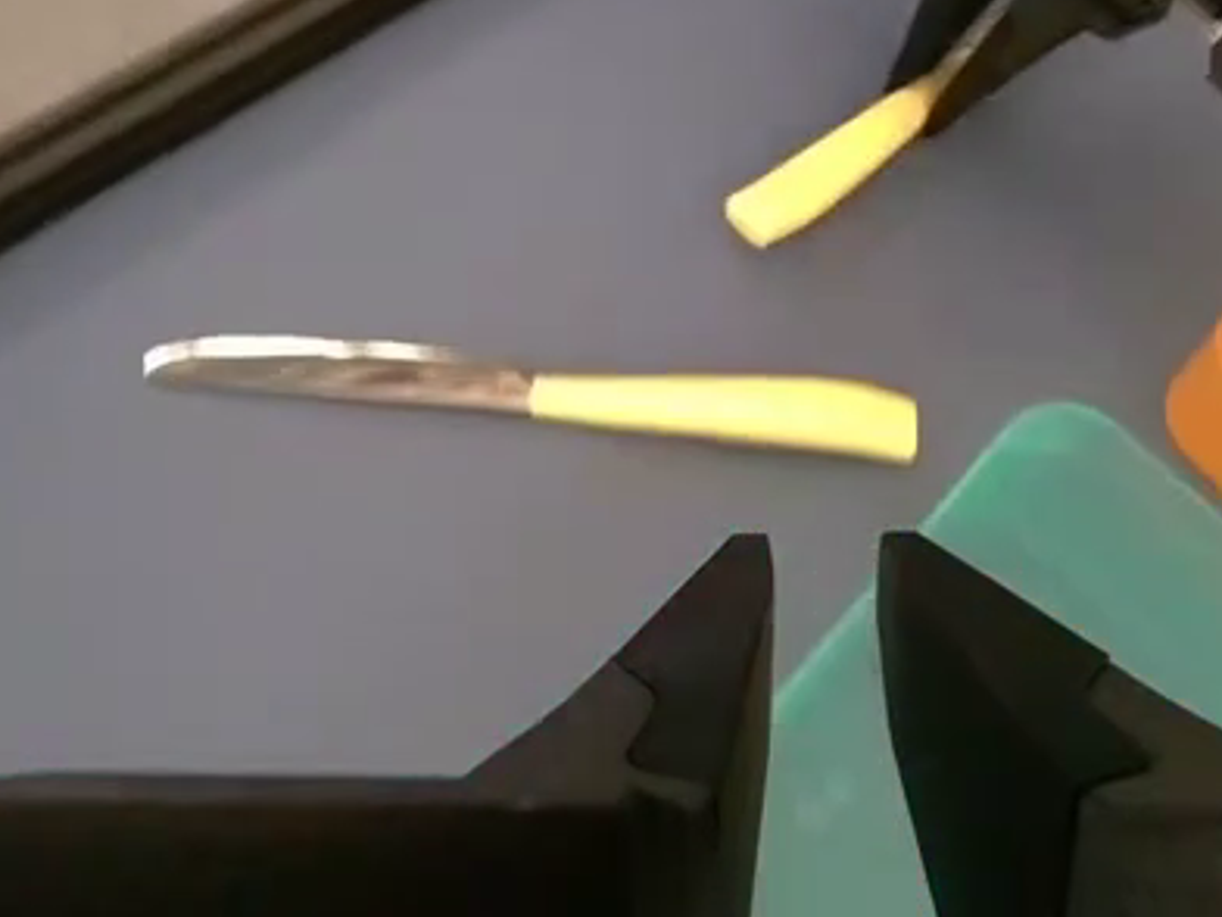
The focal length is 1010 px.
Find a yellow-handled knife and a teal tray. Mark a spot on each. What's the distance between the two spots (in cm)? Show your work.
Yellow-handled knife: at (790, 413), depth ≈ 28.2 cm
Teal tray: at (1073, 516), depth ≈ 25.8 cm
Offset across the image ≈ 7.6 cm
Depth offset = 28.2 - 25.8 = 2.4 cm
Straight-line distance = sqrt(offset across the image^2 + depth offset^2) = sqrt(7.6^2 + 2.4^2) = 8.0 cm
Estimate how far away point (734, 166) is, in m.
0.324
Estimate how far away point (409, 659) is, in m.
0.256
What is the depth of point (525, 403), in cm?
28.2
